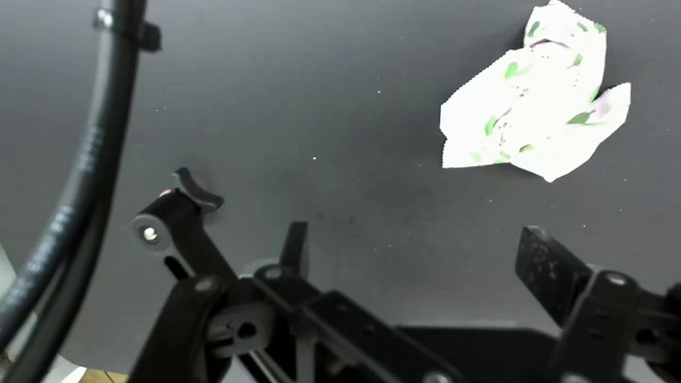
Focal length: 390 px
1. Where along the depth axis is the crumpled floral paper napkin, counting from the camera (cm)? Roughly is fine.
Estimated at 29cm.
